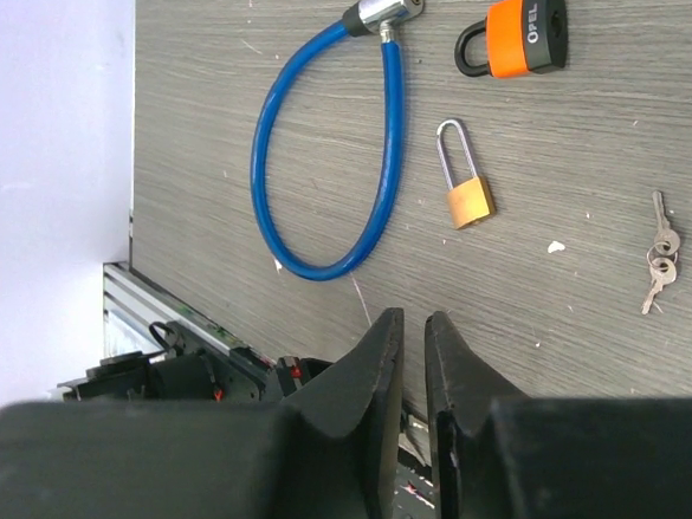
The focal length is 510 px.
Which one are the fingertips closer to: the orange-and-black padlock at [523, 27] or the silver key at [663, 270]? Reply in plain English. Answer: When the orange-and-black padlock at [523, 27] and the silver key at [663, 270] are compared by distance to the fingertips, the closer is the silver key.
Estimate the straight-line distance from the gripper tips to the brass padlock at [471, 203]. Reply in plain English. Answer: Measured at the fingertips, my distance to the brass padlock at [471, 203] is 19.0 centimeters.
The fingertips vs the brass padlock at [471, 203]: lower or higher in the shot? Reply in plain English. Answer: In the shot, the fingertips appear lower than the brass padlock at [471, 203].
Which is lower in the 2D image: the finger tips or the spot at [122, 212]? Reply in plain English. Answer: The finger tips are lower in the 2D image.
